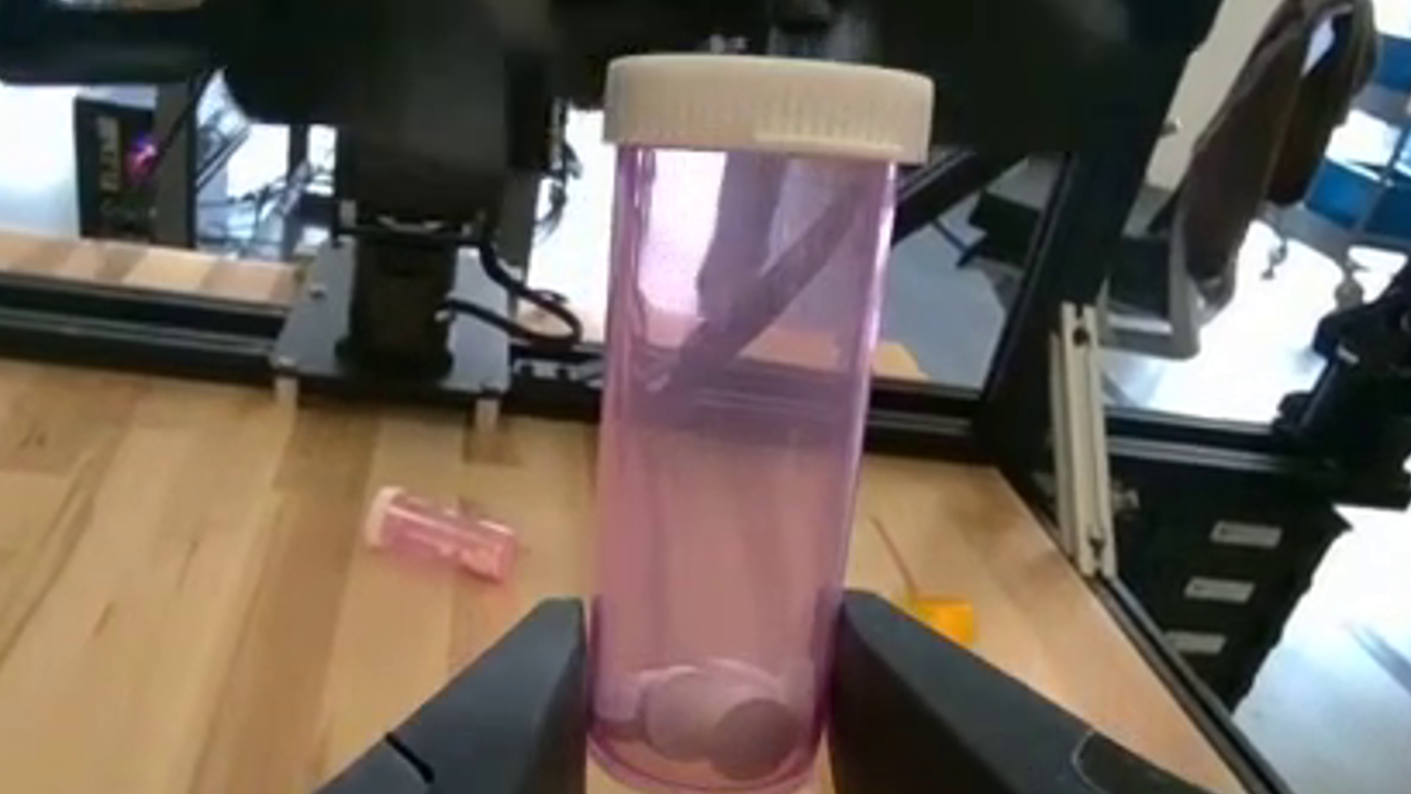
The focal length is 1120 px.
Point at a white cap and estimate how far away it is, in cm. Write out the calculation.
Position in the image: (771, 108)
Opposite edges: (609, 95), (929, 115)
Span in pixels = √((929 − 609)² + (115 − 95)²) = 321 px
Real span ≈ 2.4 cm
Distance = focal length × real span ÷ span in pixels = 1120 × 2.4 ÷ 321 = 8.4 cm
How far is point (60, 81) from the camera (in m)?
0.150
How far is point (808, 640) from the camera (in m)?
0.097
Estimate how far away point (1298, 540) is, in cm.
69.6
